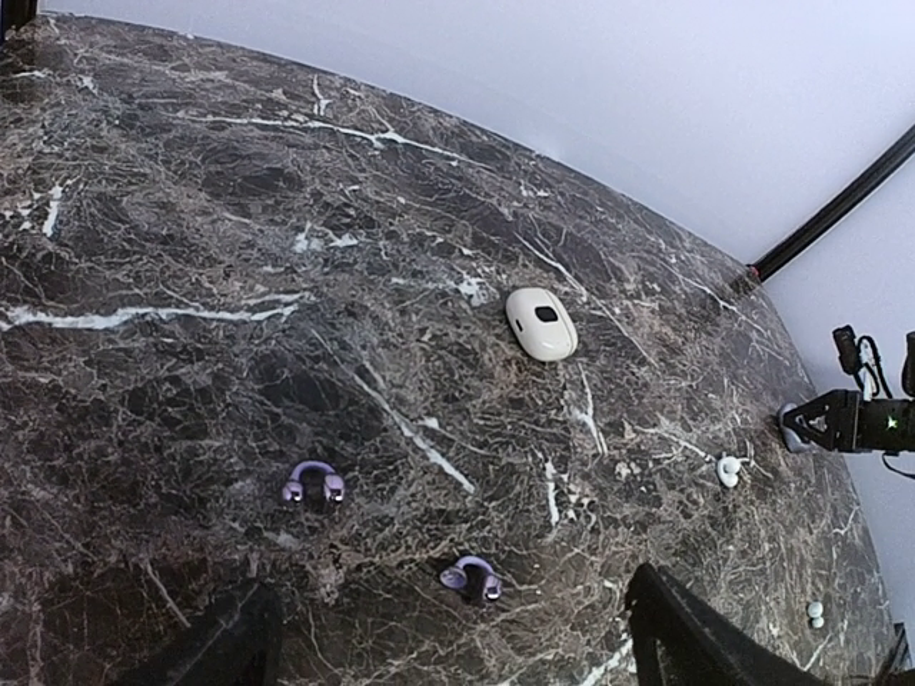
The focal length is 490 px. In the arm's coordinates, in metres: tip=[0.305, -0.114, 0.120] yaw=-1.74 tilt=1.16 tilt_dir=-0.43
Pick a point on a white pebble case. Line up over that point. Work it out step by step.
White pebble case: pixel (542, 323)
Going straight down, the gripper lands at: (314, 633)
Offset right in the image: about 0.116 m
Offset up in the image: about 0.188 m
Image right, in the arm's axes = (cos(yaw), sin(yaw)) = (cos(-1.74), sin(-1.74)) = (-0.168, -0.986)
Image up, in the arm's axes = (-sin(yaw), cos(yaw)) = (0.986, -0.168)
Move = offset right * image right + offset up * image up = 0.116 * (-0.168, -0.986) + 0.188 * (0.986, -0.168) = (0.166, -0.146) m
Target = tip + move = (0.305, -0.114) + (0.166, -0.146) = (0.471, -0.260) m
Distance to move = sqrt(0.166^2 + (-0.146)^2) = 0.221 m
Lined up to begin with (within 0.02 m)? 0.221 >= 0.02, so no
